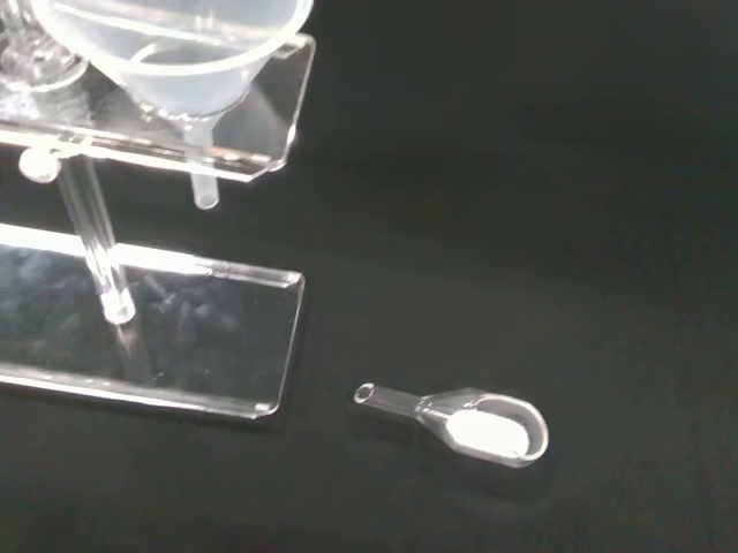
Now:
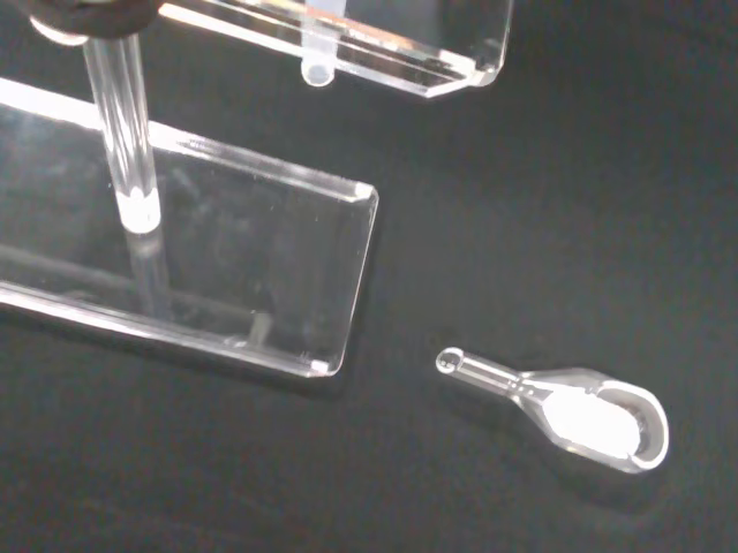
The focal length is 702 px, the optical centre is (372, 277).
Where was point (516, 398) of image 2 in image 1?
[419, 417]
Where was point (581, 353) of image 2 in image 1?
[476, 381]
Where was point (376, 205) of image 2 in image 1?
[303, 286]
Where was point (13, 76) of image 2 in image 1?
[25, 225]
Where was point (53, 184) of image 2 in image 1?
[55, 296]
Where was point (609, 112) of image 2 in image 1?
[489, 201]
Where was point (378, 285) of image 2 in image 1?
[308, 344]
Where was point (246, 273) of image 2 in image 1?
[202, 345]
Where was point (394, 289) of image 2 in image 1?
[321, 347]
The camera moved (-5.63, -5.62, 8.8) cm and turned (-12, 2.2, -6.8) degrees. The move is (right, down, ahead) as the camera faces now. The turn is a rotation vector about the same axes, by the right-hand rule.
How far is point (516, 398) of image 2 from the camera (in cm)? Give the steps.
Match in image 1: (419, 417)
Lens distortion: small
Corrected for the turn = (419, 417) rotated by (12, -2.2, 6.8) degrees = (383, 271)
Parallax in x = 383 - 516 = -133 px
Pixels from centre = 383 - 372 = 11 px
Depth = (focal length × move right - pixels from centre × move ahead) / parallax = (702 × (-5.63) - 11 × 8.8) / (-133) = (-3952.26 - 96.8) / (-133) = -4049.06 / (-133) = 30.4 cm
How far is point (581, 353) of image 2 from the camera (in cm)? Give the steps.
Match in image 1: (476, 381)
Lens distortion: small
Corrected for the turn = (476, 381) rotated by (12, -2.2, 6.8) degrees = (443, 243)
Parallax in x = 443 - 581 = -138 px
Pixels from centre = 443 - 372 = 71 px
Depth = (focal length × move right - pixels from centre × move ahead) / parallax = (702 × (-5.63) - 71 × 8.8) / (-138) = (-3952.26 - 624.8) / (-138) = -4577.06 / (-138) = 33.2 cm
